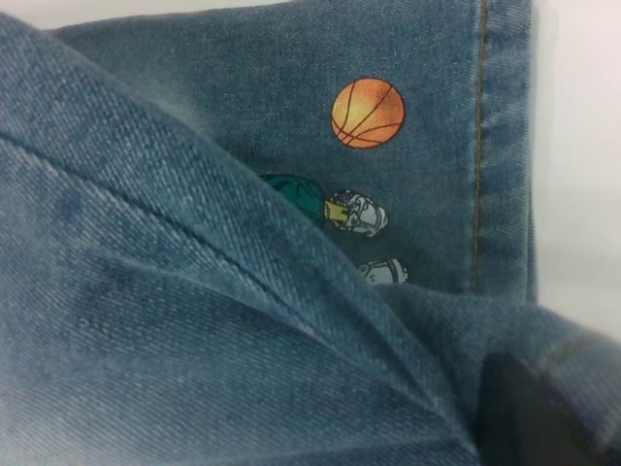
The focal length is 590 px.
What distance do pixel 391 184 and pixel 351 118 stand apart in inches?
1.36

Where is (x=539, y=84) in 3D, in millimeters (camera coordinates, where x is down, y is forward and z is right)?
(-62, 242, 95)

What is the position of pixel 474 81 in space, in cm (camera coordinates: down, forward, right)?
(-6.5, 24.5, 7.0)

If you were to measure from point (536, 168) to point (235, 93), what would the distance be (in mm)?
132

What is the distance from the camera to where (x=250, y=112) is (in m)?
0.263

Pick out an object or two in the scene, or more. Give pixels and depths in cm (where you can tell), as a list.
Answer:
- leg (244,320)
- basketball cartoon (367,114): 25.3 cm

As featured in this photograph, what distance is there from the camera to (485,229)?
0.762ft

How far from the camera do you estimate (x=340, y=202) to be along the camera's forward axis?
0.248 meters

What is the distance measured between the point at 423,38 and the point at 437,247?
3.57 inches

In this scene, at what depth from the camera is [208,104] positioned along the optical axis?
267 millimetres

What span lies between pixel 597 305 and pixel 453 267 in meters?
0.051

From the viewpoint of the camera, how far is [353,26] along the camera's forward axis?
10.26 inches

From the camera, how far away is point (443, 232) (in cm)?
23.6

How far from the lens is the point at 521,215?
0.751 ft

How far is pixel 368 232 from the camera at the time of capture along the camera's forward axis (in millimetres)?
242
